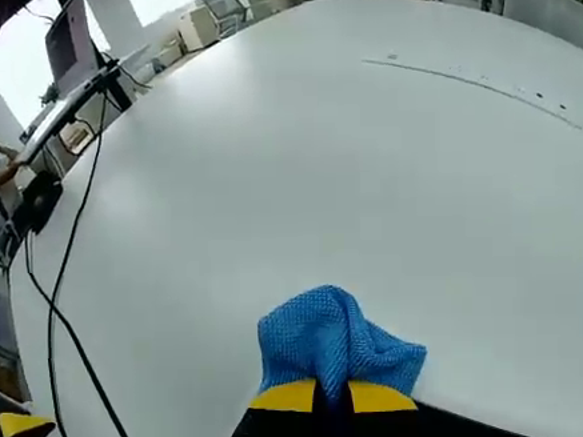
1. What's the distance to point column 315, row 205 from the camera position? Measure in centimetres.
19.2 cm
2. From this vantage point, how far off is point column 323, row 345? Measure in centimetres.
10.2 cm
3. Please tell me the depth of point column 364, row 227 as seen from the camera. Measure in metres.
0.171 m
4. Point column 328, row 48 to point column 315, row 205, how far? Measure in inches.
12.9 in
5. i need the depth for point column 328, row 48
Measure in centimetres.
38.3 cm
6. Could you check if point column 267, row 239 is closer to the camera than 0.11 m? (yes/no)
no
